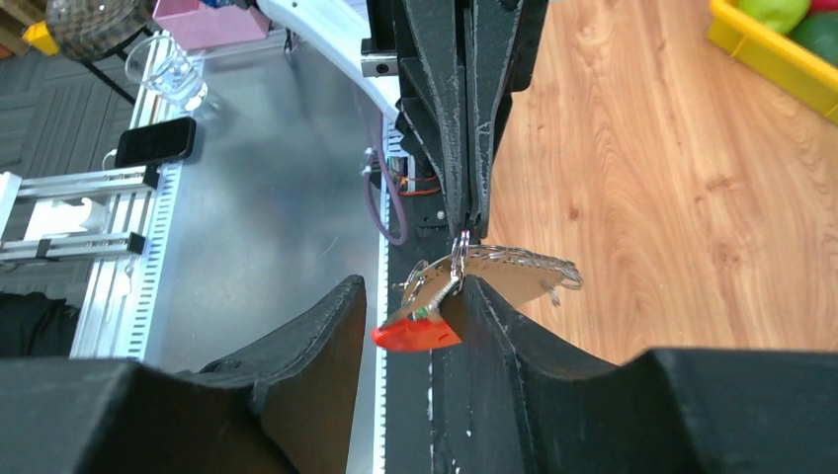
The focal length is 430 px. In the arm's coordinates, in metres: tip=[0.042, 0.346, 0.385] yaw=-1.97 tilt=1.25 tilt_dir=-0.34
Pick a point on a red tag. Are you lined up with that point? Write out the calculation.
Red tag: at (423, 338)
Spot straight below the gripper: (418, 307)
Error right in the image ≈ -0.001 m
Error up in the image ≈ -0.010 m
Image right, in the arm's axes = (cos(yaw), sin(yaw)) = (cos(-1.97), sin(-1.97)) = (-0.389, -0.921)
Image up, in the arm's axes = (-sin(yaw), cos(yaw)) = (0.921, -0.389)
Move = error right × image right + error up × image up = -0.001 × (-0.389, -0.921) + (-0.010) × (0.921, -0.389) = (-0.009, 0.005) m
New position = tip + move = (0.042, 0.346) + (-0.009, 0.005) = (0.033, 0.351) m
Length of the move = √((-0.009)² + 0.005²) = 0.010 m
Lined up (within 0.02 m)? 0.010 < 0.02, so yes
